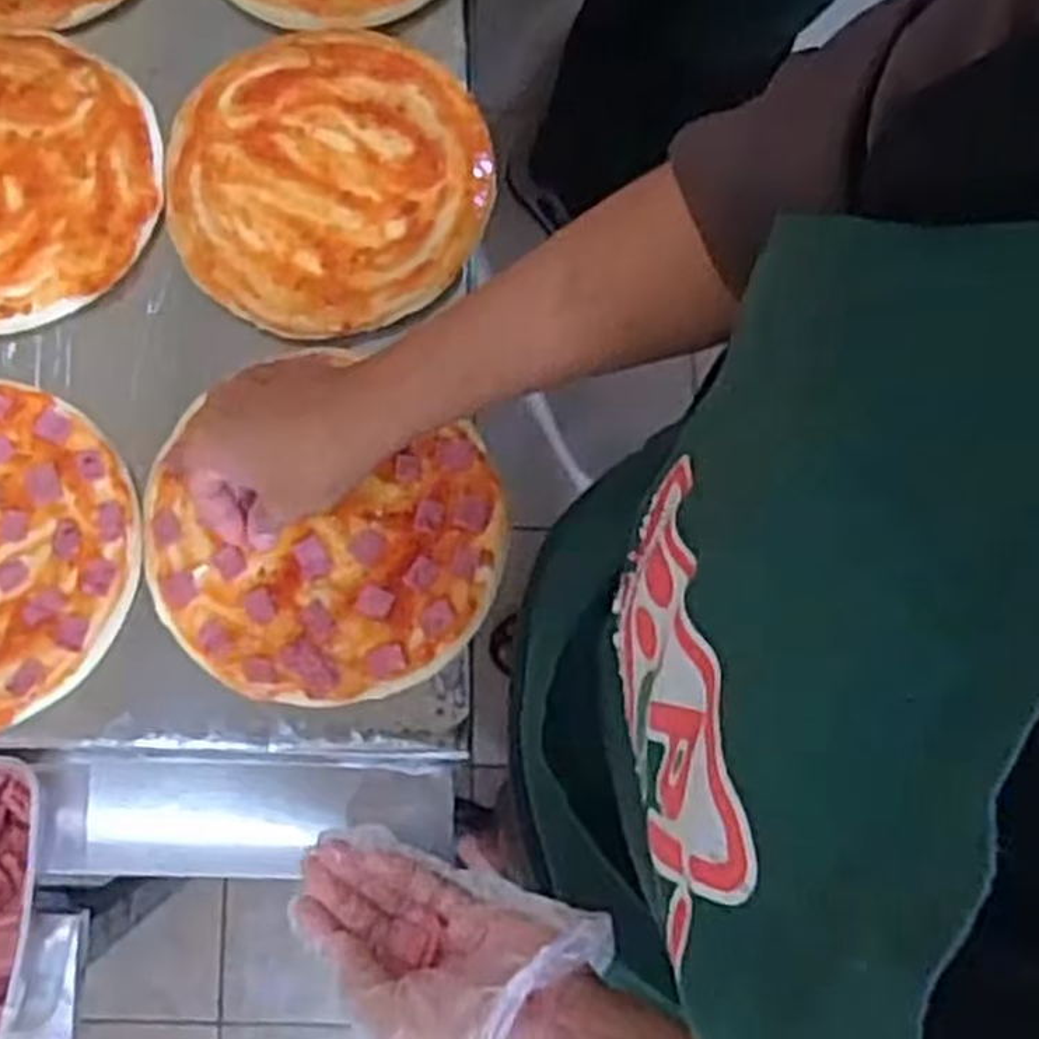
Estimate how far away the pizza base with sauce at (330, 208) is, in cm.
67.3
